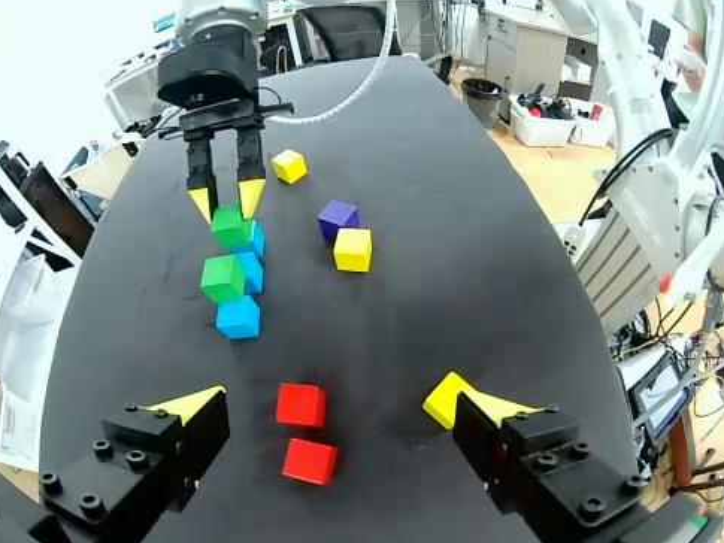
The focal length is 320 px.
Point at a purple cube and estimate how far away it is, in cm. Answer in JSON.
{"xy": [341, 215], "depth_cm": 31.2}
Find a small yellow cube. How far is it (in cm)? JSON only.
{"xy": [353, 242], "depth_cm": 29.2}
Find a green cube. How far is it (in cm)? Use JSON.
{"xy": [224, 275], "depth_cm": 25.5}
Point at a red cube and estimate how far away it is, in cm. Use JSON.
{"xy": [311, 461], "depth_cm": 19.3}
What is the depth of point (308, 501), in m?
0.199
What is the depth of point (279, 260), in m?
0.332
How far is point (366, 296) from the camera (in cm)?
29.4
